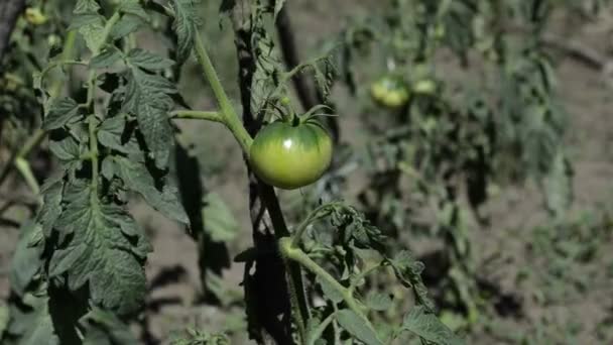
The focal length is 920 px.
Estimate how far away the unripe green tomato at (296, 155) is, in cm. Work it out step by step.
Endpoints: (248, 154), (332, 154)
True size: about 12.1 cm
Size in pixels = 332 - 248 = 84 px
Distance = focal length * true size / size in pixels = 920 * 12.1 / 84 = 132.5 cm
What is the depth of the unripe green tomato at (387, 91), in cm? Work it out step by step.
Endpoints: (370, 91), (409, 91)
True size: about 13.5 cm
Size in pixels = 409 - 370 = 39 px
Distance = focal length * true size / size in pixels = 920 * 13.5 / 39 = 318.5 cm
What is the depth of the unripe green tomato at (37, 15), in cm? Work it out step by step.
Endpoints: (24, 16), (47, 16)
True size: about 5.7 cm
Size in pixels = 47 - 24 = 23 px
Distance = focal length * true size / size in pixels = 920 * 5.7 / 23 = 228.0 cm
